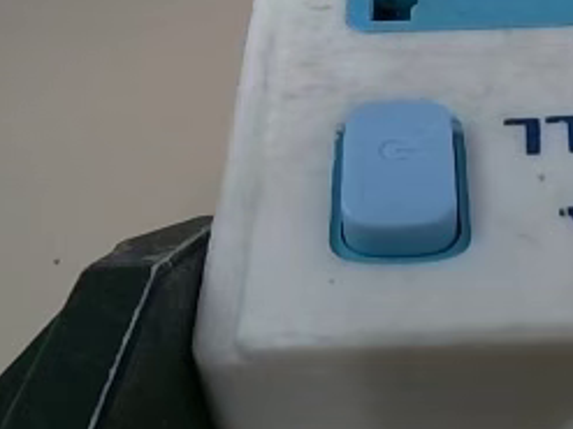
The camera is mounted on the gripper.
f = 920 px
Measured across, the blue switch seen at (400, 193) comes to 1.1 cm.
The distance between the camera and the blue switch seen at (400, 193) comes out to 8.2 cm.
The blue switch seen at (400, 193) and the power strip seen at (513, 258) sit about 1.2 cm from each other.
